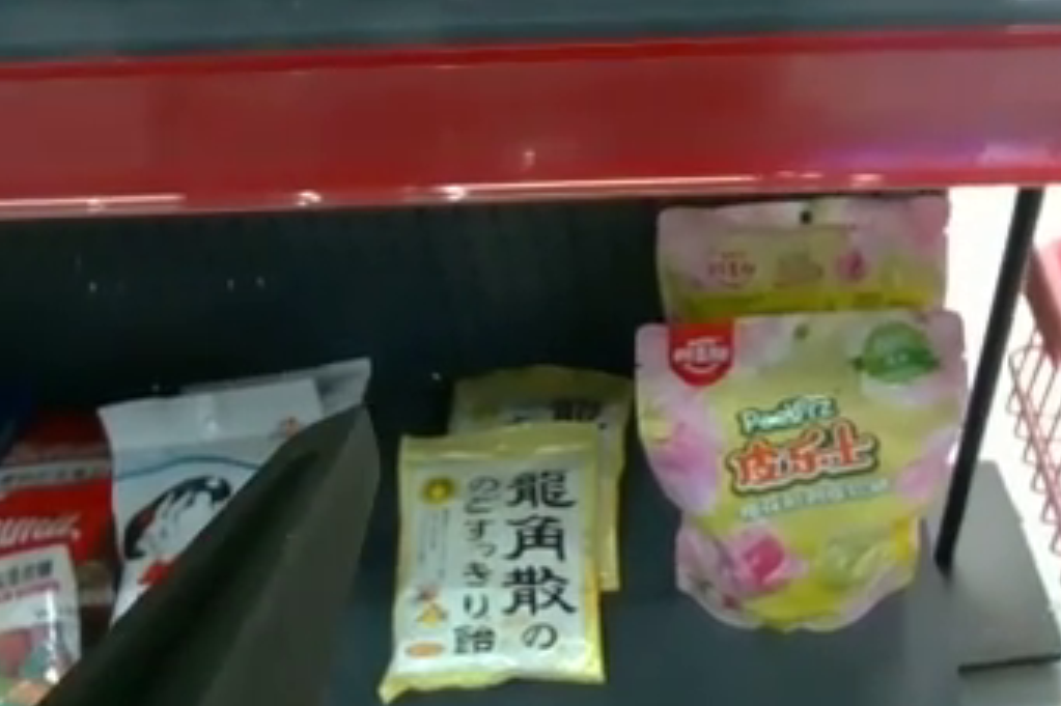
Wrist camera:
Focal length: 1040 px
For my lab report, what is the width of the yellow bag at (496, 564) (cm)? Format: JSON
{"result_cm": 12.6}
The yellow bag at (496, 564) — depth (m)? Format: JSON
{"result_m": 0.630}
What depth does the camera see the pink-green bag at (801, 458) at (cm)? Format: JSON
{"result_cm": 54.0}
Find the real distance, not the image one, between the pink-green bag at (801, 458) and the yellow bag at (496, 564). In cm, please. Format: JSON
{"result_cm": 20.7}
